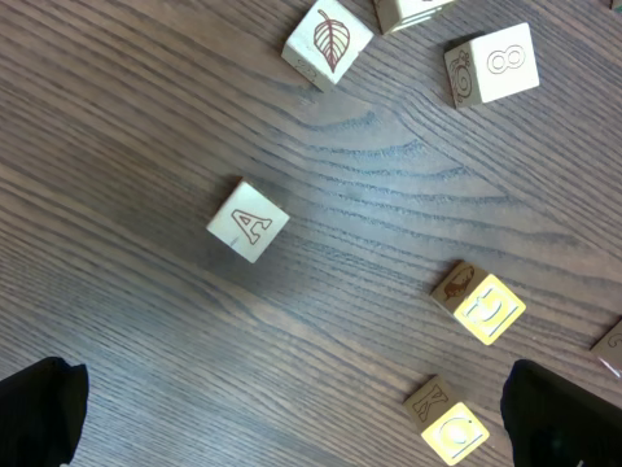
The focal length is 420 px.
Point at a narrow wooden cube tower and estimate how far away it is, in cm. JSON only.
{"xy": [451, 428], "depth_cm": 23.5}
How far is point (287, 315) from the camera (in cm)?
24.8
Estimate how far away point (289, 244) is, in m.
0.241
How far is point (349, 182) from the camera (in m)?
0.237
